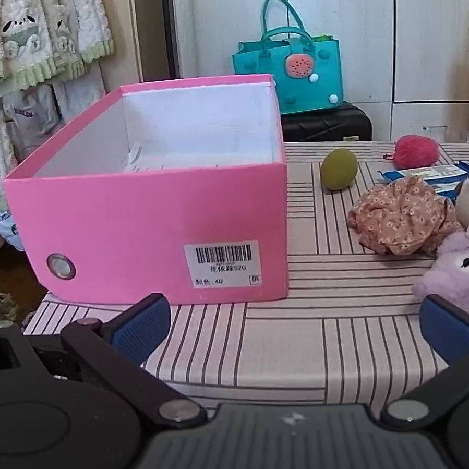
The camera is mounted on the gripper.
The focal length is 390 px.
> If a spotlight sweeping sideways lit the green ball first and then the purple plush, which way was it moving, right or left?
right
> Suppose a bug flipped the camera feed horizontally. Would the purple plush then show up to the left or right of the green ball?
left
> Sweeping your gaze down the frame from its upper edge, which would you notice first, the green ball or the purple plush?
the green ball
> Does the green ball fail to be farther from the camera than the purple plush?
no
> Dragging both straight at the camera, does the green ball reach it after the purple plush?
yes
